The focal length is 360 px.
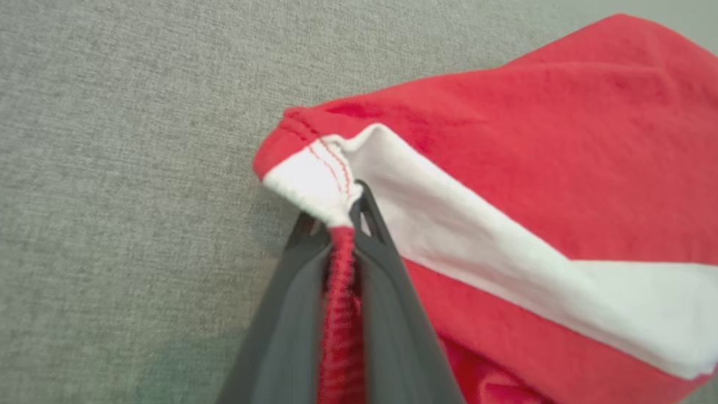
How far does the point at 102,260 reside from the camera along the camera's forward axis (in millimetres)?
95

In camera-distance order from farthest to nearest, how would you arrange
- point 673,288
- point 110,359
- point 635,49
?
1. point 635,49
2. point 673,288
3. point 110,359

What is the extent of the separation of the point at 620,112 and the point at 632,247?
59mm

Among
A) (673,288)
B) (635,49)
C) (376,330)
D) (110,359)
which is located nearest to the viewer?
(376,330)

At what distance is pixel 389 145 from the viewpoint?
96 millimetres

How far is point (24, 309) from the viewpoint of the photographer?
85 mm

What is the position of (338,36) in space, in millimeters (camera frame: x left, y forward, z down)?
(9, 162, -78)

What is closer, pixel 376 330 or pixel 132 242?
pixel 376 330

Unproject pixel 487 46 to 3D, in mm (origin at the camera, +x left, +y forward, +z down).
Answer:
(-77, 210, -92)

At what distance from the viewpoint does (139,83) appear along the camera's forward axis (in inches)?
4.52

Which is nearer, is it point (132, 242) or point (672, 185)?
point (132, 242)

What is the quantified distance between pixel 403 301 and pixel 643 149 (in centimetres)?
12.8

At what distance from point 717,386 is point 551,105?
0.18 m

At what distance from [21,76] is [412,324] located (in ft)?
0.45

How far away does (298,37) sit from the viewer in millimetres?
152

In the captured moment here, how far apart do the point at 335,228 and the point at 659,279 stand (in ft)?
0.35

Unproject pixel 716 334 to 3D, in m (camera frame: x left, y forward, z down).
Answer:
(-0.106, 0.112, 0.039)

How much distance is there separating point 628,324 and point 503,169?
0.06m

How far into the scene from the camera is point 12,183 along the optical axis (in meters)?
0.09

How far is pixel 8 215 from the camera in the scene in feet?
0.29

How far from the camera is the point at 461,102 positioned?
125mm

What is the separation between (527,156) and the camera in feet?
0.42

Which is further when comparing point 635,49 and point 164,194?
point 635,49
